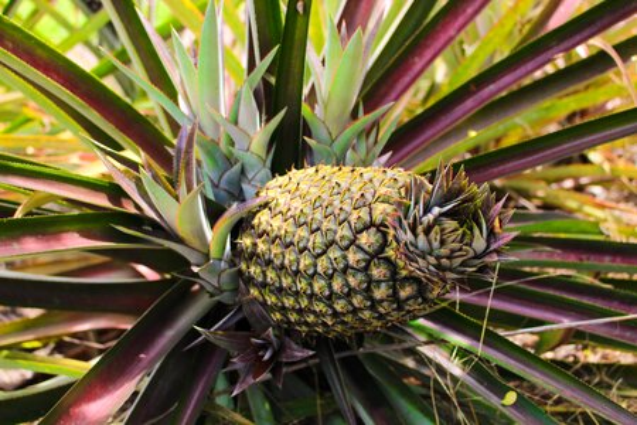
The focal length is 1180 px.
1. For the log: distance between the pineapple crown at 450,227 and the pineapple at 365,245?
Options: 8.4 cm | 12.6 cm | 5.5 cm
8.4 cm
2. Depth estimate for the spot at 314,269, please.
Options: 65.6 cm | 239.0 cm | 155.3 cm | 100.9 cm
100.9 cm
3. depth check: the pineapple crown at 450,227 beyond the spot at 279,186?
Options: Yes | No
No
4. What is the true 3D distance from the spot at 191,68 to the spot at 314,269?
Options: 25.1 cm | 38.1 cm
25.1 cm
